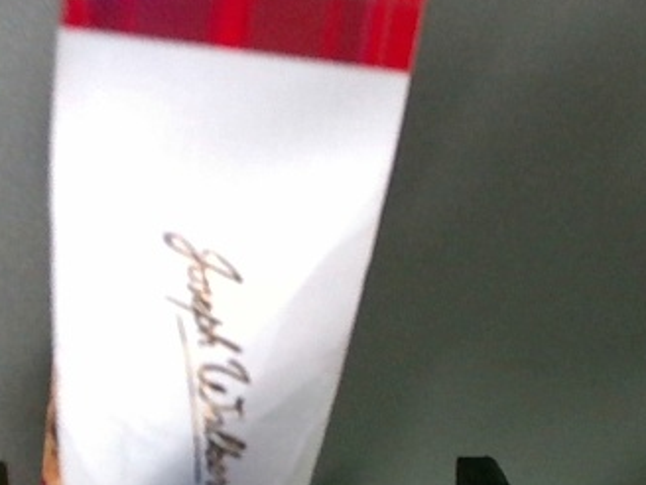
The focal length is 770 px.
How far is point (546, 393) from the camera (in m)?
0.21
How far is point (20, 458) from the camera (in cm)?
18.7
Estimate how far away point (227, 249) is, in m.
0.09
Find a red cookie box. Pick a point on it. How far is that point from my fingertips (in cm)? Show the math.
Where the fingertips would meet: pixel (226, 462), depth ≈ 16.3 cm
Red cookie box: pixel (219, 326), depth ≈ 8.6 cm
Ahead = object depth - fingertip depth = 8.6 - 16.3 = -7.7 cm
Right of the fingertips ≈ 0.5 cm
Down from the fingertips ≈ -4.0 cm
Straight-line distance = √(ahead² + right² + down²) = √((-7.7)² + 0.5² + (-4.0)²) = 8.7 cm
